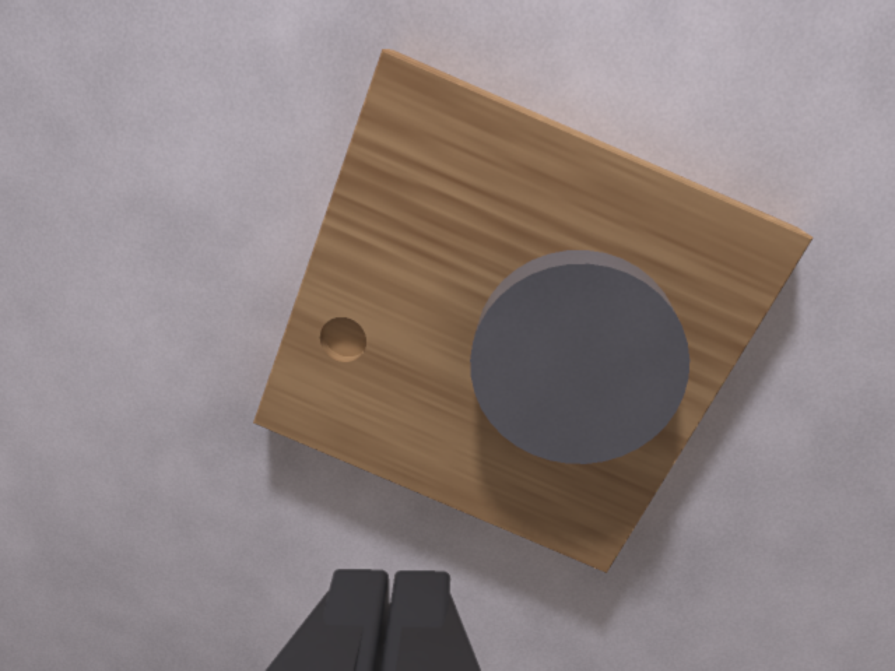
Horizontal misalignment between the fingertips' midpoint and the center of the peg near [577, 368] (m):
0.03
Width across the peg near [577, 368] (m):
0.05
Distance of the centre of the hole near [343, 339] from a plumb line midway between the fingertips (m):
0.03
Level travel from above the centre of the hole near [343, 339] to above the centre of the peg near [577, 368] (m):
0.06
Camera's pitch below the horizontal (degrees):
69
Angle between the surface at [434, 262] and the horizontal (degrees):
0
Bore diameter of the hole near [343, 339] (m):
0.01
